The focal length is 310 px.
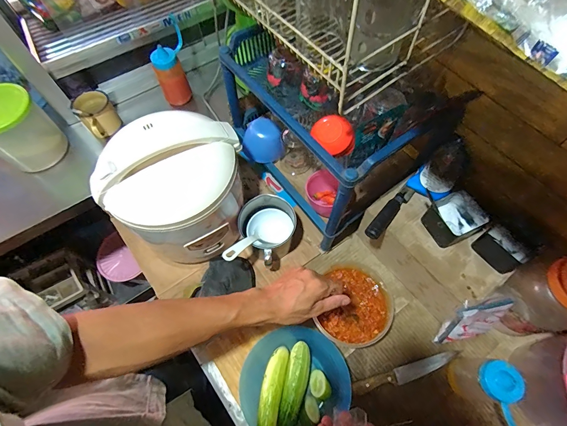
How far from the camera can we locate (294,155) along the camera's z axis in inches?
28.97

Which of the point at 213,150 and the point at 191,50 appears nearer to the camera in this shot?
the point at 213,150

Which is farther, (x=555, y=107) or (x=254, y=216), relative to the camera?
(x=254, y=216)

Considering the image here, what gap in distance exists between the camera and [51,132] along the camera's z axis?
74.6 centimetres

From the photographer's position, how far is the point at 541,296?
516 millimetres

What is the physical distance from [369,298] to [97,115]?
0.739 m

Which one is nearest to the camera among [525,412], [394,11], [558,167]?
[394,11]

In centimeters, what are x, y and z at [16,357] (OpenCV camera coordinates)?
(-22.8, 12.3, 26.1)

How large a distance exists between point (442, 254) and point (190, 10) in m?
0.829

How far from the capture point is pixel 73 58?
28.27 inches

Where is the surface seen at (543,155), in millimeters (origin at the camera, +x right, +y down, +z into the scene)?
(406, -89, 478)

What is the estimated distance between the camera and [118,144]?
552 mm

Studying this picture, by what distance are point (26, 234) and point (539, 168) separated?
1018 mm

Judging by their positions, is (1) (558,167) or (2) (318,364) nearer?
(1) (558,167)

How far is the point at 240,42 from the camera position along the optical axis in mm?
600

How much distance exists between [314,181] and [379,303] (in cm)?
28.2

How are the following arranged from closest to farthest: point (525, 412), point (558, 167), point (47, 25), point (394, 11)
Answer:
point (394, 11) < point (558, 167) < point (525, 412) < point (47, 25)

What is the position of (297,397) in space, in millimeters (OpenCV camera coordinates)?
(24, 332, 550)

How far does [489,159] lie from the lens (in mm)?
560

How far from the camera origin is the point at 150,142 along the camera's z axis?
53.7 cm

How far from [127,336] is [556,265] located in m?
0.634

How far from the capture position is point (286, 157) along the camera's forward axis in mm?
735

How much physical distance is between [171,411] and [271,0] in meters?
0.675
